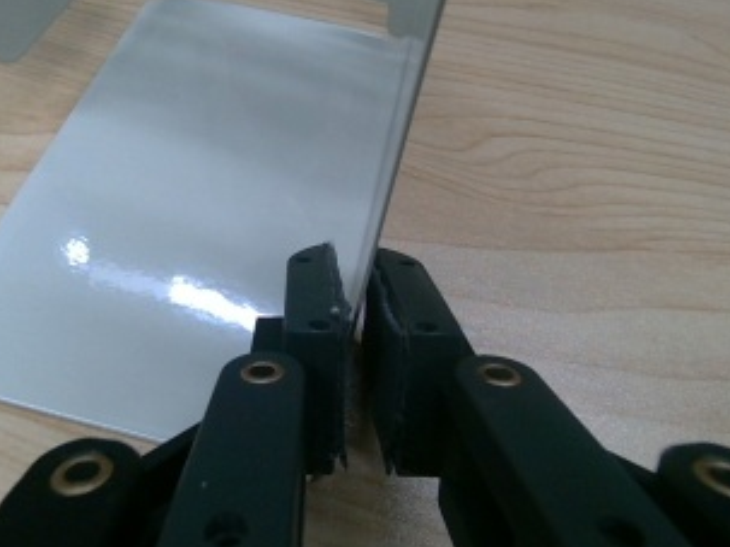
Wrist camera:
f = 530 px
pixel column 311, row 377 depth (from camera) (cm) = 7.4
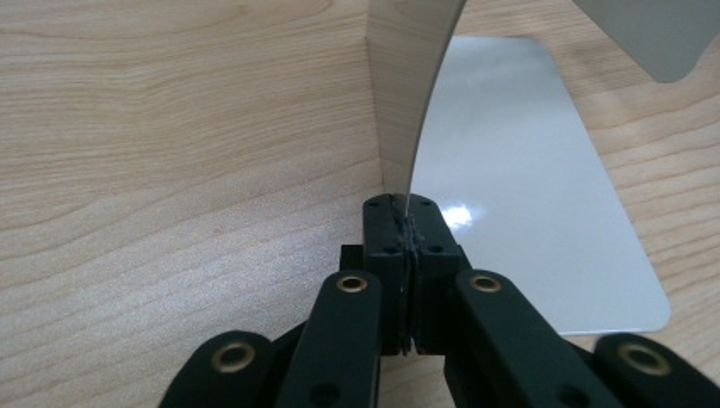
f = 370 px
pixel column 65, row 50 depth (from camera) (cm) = 14.7
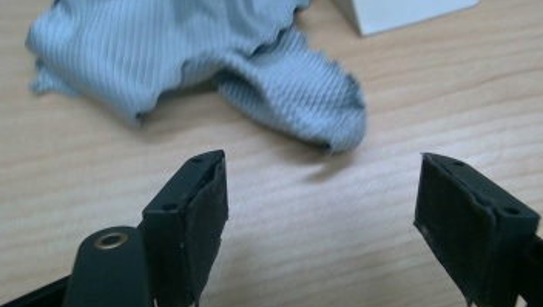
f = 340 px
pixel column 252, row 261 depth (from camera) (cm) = 11.6
